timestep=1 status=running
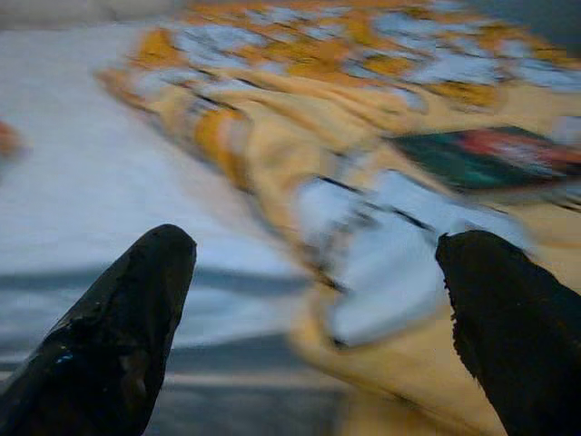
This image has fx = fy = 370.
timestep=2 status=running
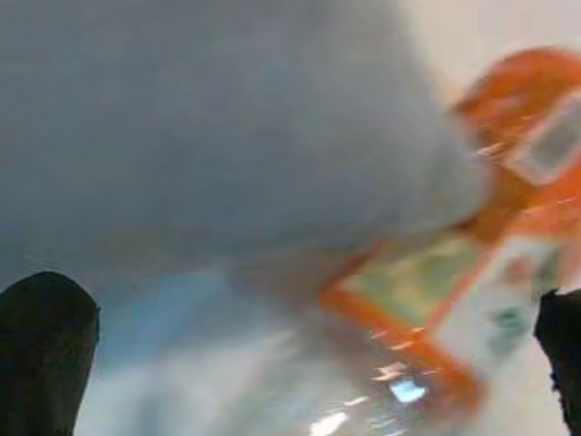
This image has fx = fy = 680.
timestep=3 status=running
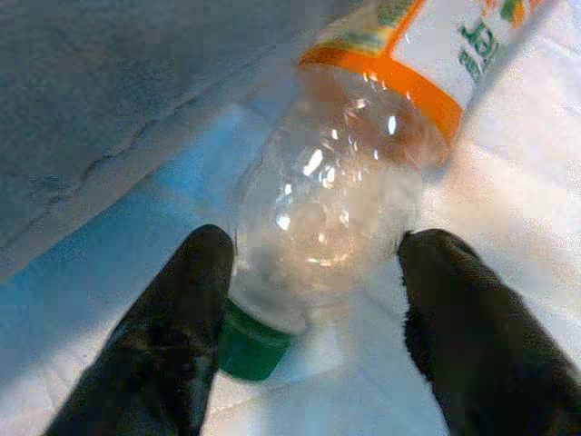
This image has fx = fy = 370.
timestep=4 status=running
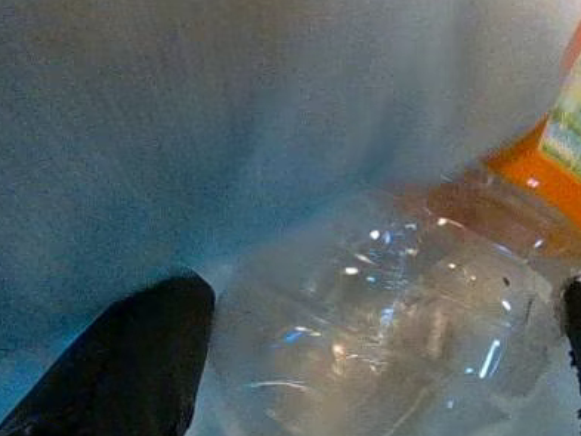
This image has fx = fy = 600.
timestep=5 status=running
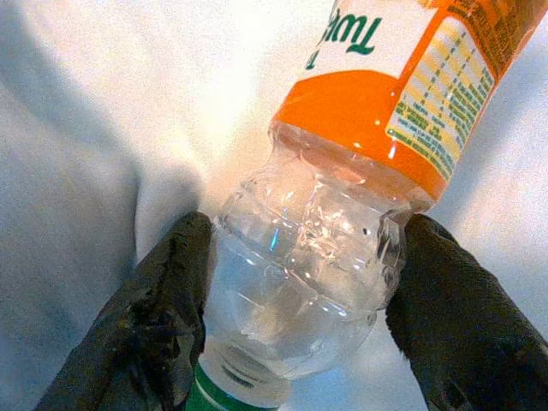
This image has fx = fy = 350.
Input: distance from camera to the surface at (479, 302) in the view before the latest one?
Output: 0.095 m
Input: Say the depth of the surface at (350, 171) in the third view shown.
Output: 0.104 m
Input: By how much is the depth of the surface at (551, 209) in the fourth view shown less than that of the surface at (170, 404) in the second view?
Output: 0.093 m
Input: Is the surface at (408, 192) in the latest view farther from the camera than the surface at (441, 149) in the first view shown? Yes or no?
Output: No
